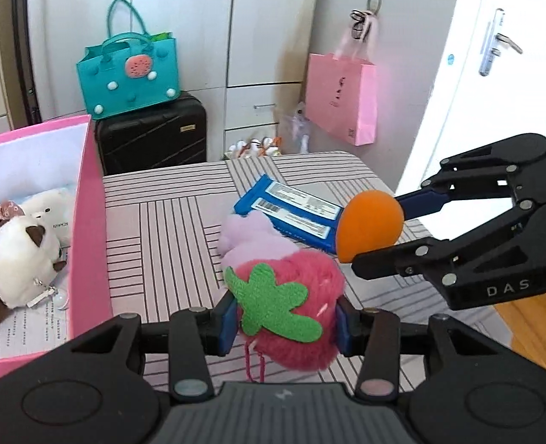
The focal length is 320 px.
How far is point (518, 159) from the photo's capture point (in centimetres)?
15.3

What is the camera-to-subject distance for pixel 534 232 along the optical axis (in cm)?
10.9

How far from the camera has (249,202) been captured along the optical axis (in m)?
0.369

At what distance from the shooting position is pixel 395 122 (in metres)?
0.852

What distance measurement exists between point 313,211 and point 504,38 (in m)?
0.805

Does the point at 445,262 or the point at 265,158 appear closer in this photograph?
the point at 445,262

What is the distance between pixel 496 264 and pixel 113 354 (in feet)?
0.500

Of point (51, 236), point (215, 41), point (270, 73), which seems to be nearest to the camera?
point (51, 236)

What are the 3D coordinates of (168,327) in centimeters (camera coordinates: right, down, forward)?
(-3.5, 3.5, 9.7)

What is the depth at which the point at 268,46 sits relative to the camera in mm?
1080

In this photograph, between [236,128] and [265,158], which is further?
[236,128]

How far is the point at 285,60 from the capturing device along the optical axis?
3.788 ft

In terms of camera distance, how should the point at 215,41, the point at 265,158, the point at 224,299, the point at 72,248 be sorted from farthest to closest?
the point at 215,41
the point at 265,158
the point at 72,248
the point at 224,299

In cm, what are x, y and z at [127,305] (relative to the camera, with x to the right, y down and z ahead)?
(-13.3, 7.6, 26.1)

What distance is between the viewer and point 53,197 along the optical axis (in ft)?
1.033

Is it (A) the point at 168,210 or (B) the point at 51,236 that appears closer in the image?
(B) the point at 51,236

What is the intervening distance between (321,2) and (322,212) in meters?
1.074

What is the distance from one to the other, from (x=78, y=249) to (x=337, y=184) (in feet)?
1.171

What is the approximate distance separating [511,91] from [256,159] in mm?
929

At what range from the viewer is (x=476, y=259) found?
12.5 cm

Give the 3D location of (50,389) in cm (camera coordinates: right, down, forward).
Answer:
(-4.7, 3.5, 4.7)

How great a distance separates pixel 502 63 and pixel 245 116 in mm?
986

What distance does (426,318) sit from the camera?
28.3cm
